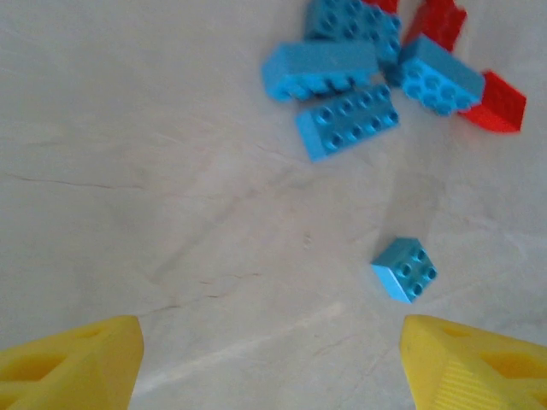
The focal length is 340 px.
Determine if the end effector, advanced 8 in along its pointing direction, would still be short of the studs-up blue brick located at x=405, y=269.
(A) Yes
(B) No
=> (B) No
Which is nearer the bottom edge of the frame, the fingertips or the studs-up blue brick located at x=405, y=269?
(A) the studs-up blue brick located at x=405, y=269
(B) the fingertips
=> (B) the fingertips
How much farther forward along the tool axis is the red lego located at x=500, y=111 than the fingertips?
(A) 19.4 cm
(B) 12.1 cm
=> (A) 19.4 cm
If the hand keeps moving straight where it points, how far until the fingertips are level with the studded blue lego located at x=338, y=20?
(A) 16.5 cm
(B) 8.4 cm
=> (A) 16.5 cm
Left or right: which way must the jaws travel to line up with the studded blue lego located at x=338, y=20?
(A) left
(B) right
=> (B) right
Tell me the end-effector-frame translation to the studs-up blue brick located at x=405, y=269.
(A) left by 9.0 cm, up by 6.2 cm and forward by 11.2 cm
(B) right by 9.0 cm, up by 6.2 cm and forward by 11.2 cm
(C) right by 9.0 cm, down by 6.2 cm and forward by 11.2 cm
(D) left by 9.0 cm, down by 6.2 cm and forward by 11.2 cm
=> (C) right by 9.0 cm, down by 6.2 cm and forward by 11.2 cm
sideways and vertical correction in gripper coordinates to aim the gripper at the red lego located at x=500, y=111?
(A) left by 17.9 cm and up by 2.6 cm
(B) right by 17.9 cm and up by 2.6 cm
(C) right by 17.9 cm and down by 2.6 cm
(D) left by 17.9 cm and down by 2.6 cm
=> (B) right by 17.9 cm and up by 2.6 cm
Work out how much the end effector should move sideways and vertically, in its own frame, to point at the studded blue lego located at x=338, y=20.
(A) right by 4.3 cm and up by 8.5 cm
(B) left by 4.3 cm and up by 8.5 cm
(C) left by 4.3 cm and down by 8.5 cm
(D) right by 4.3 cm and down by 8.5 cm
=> (A) right by 4.3 cm and up by 8.5 cm
